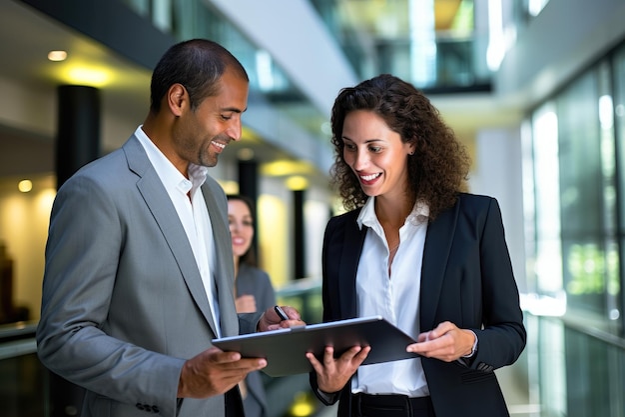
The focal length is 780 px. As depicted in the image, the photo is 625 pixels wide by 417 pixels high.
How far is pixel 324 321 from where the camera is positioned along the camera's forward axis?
2551 mm

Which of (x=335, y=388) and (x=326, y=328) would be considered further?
(x=335, y=388)

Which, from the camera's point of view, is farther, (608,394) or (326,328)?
(608,394)

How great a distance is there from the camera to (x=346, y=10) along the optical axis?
18516 millimetres

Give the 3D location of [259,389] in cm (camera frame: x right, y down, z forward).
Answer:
(-33, 110, 476)

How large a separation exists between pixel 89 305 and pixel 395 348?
788mm

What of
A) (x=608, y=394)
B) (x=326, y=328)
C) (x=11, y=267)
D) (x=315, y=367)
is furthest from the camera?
(x=11, y=267)

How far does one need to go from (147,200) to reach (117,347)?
421mm

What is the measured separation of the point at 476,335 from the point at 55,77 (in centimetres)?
554

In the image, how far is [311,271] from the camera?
77.7ft

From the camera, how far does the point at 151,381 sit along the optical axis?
1887 millimetres

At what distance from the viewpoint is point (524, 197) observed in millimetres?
15375

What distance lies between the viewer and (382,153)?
8.19 feet

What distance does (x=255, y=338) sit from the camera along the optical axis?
173cm

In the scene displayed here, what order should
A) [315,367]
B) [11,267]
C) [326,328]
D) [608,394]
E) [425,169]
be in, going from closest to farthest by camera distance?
1. [326,328]
2. [315,367]
3. [425,169]
4. [608,394]
5. [11,267]

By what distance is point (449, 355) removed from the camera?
2061mm

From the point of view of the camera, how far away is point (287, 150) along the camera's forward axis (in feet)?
41.6

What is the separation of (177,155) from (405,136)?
0.78 m

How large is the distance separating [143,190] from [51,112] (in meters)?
6.09

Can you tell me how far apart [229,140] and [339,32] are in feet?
50.7

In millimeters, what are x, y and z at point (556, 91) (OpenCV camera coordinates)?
(3979, -1904, 12719)

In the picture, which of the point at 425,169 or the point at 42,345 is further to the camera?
the point at 425,169

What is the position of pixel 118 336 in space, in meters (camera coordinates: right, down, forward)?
(-0.51, 0.34, 2.06)
